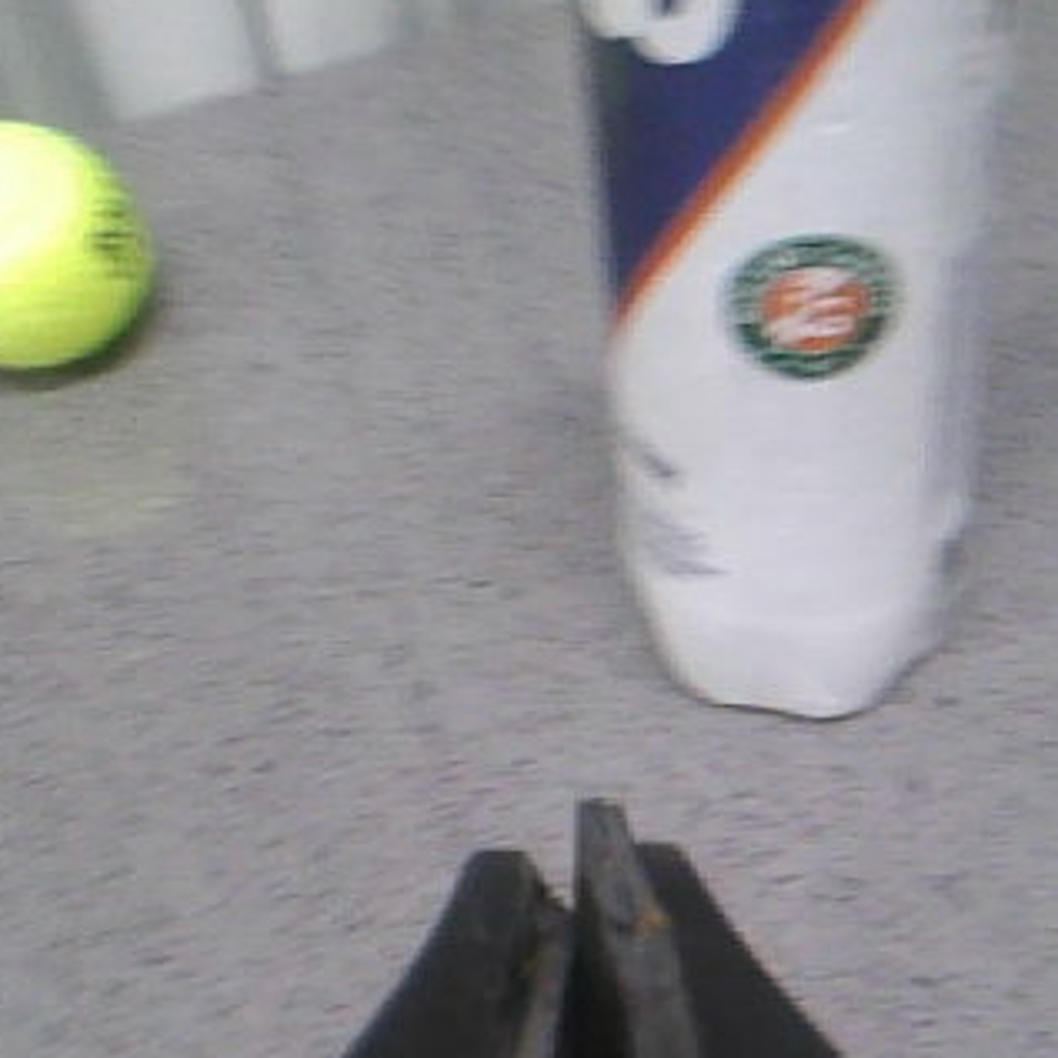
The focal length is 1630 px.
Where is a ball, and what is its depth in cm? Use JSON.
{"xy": [11, 231], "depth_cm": 44.1}
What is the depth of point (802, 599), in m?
0.326
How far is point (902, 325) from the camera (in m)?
0.278
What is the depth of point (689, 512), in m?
0.317
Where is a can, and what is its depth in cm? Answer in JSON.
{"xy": [799, 15], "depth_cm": 23.3}
